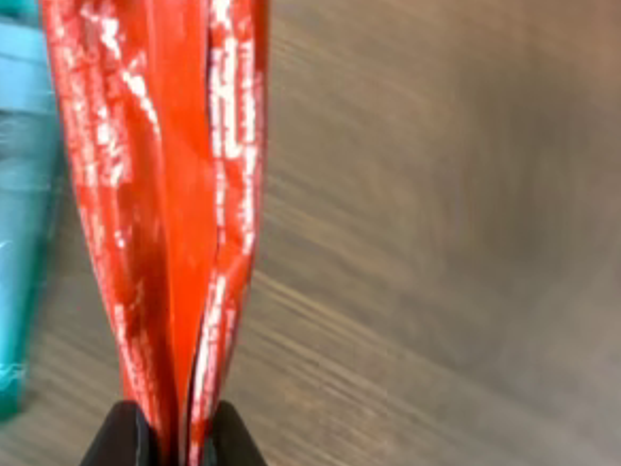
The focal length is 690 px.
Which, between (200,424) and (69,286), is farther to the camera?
(69,286)

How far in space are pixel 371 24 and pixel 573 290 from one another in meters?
0.09

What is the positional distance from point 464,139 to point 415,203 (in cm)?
2.1

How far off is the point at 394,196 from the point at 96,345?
96 mm

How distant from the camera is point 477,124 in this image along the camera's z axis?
19.4 cm

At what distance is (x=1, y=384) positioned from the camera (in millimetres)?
199

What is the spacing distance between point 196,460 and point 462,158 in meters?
0.13

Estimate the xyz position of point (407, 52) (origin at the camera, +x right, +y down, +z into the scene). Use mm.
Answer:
(25, -49, 192)

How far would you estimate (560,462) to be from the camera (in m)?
0.20

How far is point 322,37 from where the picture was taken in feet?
0.63

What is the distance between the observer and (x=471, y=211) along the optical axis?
19.6cm

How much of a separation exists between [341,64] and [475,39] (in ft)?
0.12

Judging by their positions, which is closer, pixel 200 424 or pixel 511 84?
pixel 200 424

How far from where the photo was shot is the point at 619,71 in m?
0.19

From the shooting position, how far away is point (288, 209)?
0.643 feet

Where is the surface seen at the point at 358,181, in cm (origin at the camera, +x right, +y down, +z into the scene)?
(1.2, -1.4, 19.5)

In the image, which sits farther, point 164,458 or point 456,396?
point 456,396

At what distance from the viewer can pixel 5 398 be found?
0.20m

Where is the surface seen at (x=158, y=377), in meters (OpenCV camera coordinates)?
(-0.019, 0.018, 0.084)

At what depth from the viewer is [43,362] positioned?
201 mm

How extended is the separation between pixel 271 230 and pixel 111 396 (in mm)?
69
